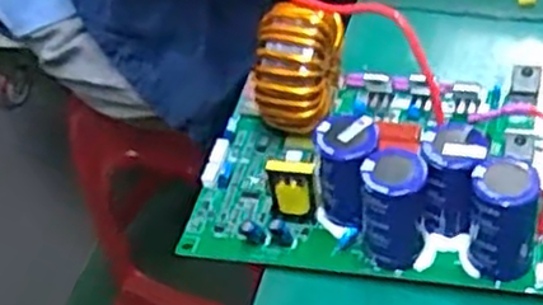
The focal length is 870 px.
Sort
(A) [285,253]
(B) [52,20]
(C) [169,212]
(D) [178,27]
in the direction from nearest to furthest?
(A) [285,253]
(D) [178,27]
(B) [52,20]
(C) [169,212]

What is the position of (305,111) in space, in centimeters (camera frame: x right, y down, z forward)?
(1.8, -2.1, 44.6)

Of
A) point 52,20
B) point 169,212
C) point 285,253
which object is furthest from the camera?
point 169,212

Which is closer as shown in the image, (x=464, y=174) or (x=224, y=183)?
(x=464, y=174)

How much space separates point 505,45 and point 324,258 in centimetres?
19.5

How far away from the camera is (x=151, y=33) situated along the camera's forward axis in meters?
0.736

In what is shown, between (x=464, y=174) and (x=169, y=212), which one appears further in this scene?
(x=169, y=212)

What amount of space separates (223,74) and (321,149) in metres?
0.351

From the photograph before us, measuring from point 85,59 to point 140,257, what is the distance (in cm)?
37.9

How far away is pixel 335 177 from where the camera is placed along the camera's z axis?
1.279 ft

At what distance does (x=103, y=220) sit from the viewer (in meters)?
1.119

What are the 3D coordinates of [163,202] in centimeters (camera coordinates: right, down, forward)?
(-13.2, 6.2, 108.7)

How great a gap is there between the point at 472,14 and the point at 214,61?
25.2cm

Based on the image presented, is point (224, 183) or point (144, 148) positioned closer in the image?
point (224, 183)

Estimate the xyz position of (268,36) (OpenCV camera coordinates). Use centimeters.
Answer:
(-0.1, -5.8, 44.4)

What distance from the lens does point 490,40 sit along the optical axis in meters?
0.524

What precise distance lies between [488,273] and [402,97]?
131 millimetres

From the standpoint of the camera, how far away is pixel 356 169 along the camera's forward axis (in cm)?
37.8

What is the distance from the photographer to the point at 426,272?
39.6 cm

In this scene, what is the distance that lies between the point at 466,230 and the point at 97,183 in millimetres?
779

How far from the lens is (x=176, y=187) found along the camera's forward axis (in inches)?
42.32

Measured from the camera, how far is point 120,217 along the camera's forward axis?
3.645 feet

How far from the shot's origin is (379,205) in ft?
1.217
